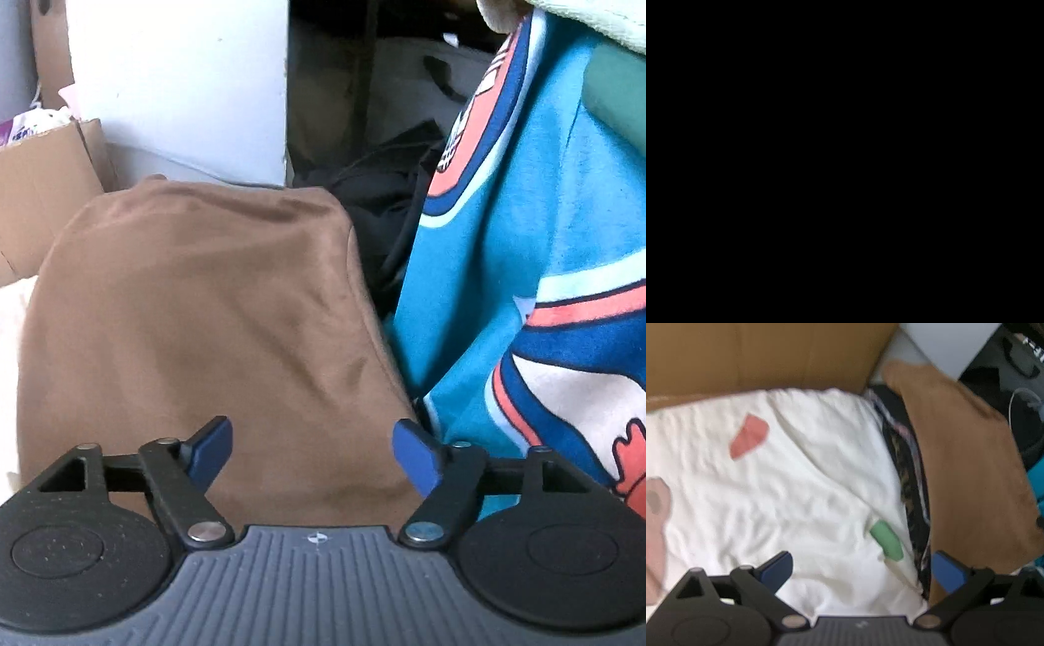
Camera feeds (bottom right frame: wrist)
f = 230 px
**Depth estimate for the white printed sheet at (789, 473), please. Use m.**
0.276

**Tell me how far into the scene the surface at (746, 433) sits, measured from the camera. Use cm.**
29.0

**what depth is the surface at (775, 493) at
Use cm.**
26.0

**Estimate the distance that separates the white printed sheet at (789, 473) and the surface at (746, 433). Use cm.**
8.9

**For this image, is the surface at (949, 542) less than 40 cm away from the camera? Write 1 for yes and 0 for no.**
1

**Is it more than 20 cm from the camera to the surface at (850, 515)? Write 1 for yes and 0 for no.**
1

